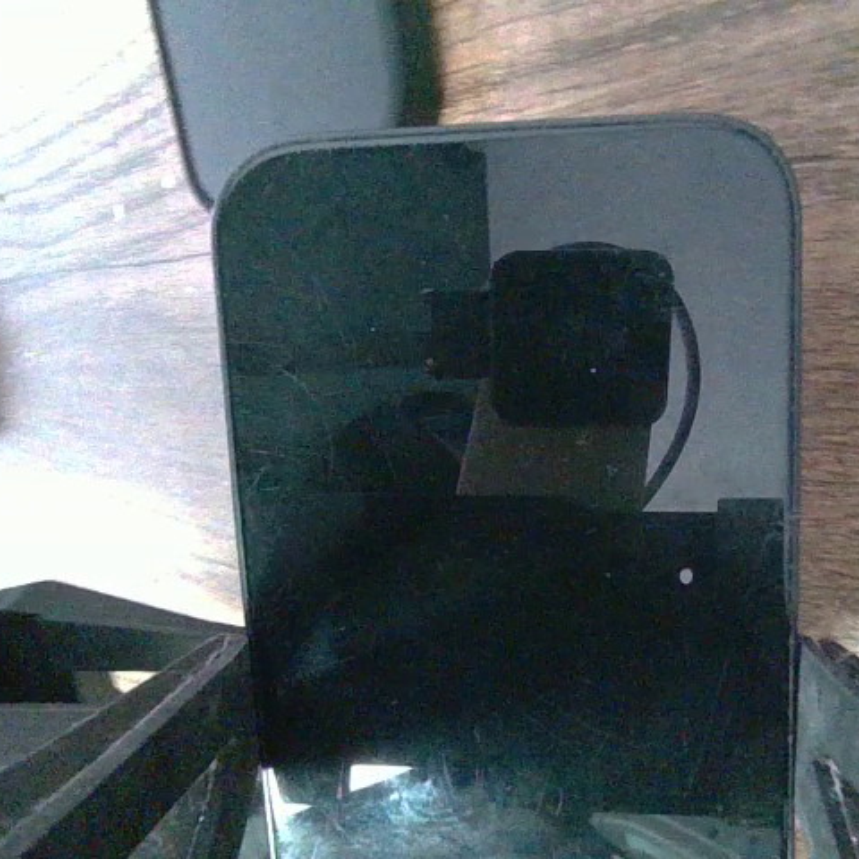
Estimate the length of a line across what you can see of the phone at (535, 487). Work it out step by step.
Real size ≈ 6.9 cm
Edges: (234, 489), (794, 486)
Size in the image = √((794 − 234)² + (489 − 486)²) = 560 px
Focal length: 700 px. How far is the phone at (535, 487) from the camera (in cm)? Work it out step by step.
Depth = focal length × real size / size in the image = 700 × 6.9 / 560 = 8.6 cm
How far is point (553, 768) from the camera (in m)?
0.089
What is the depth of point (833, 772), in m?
0.083
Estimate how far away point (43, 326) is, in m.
0.272
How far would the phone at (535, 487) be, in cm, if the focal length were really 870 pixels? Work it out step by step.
Depth = focal length × real size / size in the image = 870 × 6.9 / 560 = 10.7 cm
